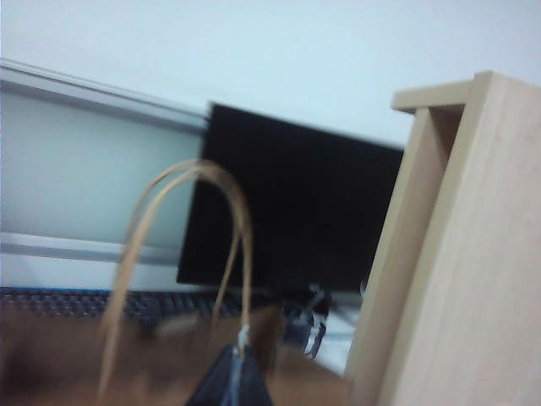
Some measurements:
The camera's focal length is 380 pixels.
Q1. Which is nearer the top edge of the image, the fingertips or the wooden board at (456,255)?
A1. the wooden board at (456,255)

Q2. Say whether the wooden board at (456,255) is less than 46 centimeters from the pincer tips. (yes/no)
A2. yes

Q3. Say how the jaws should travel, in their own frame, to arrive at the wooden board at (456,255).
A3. 11.7 centimeters right / 6.2 centimeters down / 12.7 centimeters forward

